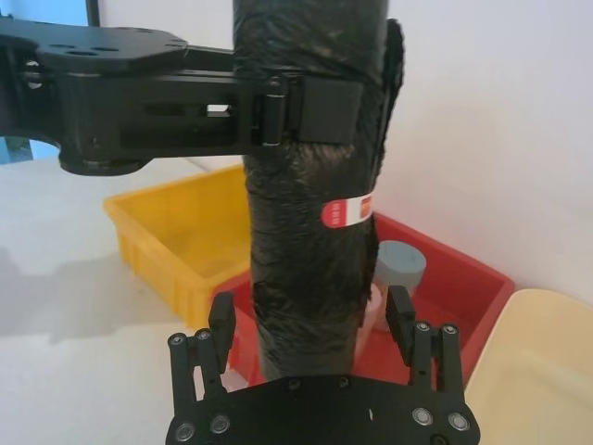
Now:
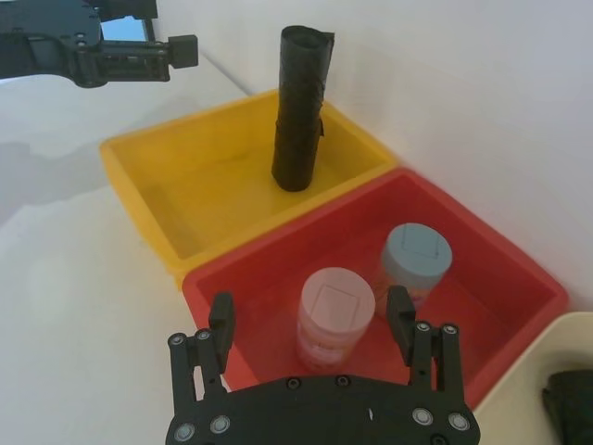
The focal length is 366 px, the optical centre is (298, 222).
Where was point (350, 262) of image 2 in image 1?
hidden
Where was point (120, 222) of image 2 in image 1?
[116, 276]
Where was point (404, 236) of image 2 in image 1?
[386, 249]
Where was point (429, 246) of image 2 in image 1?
[406, 253]
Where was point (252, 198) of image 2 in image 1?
[238, 251]
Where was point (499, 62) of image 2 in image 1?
[427, 122]
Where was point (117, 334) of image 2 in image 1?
[130, 372]
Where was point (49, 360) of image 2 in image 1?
[57, 406]
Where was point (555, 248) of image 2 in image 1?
[493, 250]
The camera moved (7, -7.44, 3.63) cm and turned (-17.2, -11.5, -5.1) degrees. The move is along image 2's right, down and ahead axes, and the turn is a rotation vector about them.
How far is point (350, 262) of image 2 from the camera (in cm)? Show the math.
Match in image 1: hidden, so can't triangulate
Depth by eye ≈ 34.7 cm
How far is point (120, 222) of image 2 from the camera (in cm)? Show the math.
Match in image 1: (116, 276)
Lens distortion: small
Corrected for the turn = (116, 276) rotated by (17.2, 11.5, 5.1) degrees = (201, 153)
Disparity in x = 201 - 120 = 81 px
Pixels from centre = 201 - 298 = -97 px
Depth = (focal length × move right - pixels from centre × move ahead) / disparity = (366 × 7 - (-97) × 3.63) / 81 = (2562 - (-352.11)) / 81 = 2914.11 / 81 = 36.0 cm
